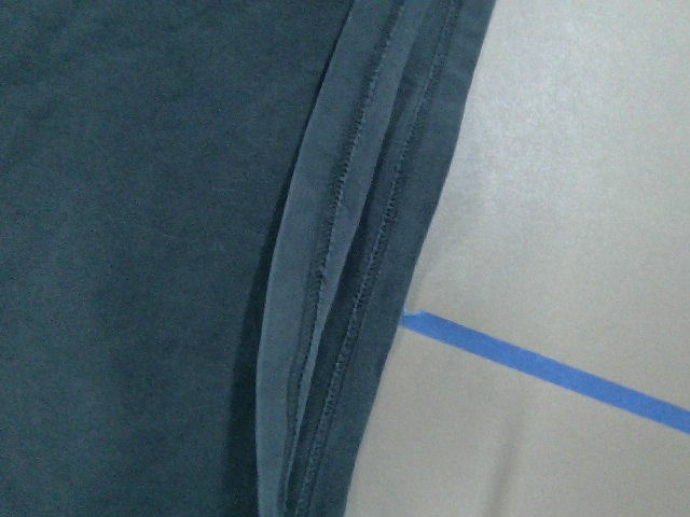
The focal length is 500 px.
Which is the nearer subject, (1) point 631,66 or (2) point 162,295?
(2) point 162,295

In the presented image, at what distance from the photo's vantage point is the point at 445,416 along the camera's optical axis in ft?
0.705

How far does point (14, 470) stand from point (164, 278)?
9.2cm

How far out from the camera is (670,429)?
0.729ft

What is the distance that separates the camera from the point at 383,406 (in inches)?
8.40

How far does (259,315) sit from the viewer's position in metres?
0.206

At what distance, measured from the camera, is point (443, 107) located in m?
0.227

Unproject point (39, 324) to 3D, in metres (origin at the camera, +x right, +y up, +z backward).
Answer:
(-0.123, -0.027, -0.200)

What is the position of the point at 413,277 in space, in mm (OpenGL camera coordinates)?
(30, -9, -222)

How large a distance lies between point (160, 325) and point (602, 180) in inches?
8.30

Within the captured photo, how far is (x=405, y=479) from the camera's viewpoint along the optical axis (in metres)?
0.210

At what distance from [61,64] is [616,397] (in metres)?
0.285

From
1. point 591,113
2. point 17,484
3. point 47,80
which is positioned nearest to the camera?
point 17,484

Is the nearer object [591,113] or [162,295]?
[162,295]

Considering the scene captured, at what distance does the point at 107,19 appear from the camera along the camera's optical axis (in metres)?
0.220

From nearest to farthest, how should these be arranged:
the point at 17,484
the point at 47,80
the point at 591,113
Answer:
1. the point at 17,484
2. the point at 47,80
3. the point at 591,113

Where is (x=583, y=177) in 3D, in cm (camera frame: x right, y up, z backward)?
(11.3, 3.8, -23.7)

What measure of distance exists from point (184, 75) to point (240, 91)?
2.5cm

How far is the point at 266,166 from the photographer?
8.50 inches

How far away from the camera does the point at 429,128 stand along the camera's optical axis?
0.736 ft

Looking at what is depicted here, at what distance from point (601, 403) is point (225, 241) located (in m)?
0.179

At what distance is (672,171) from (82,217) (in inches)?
10.67

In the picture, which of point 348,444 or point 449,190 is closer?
point 348,444
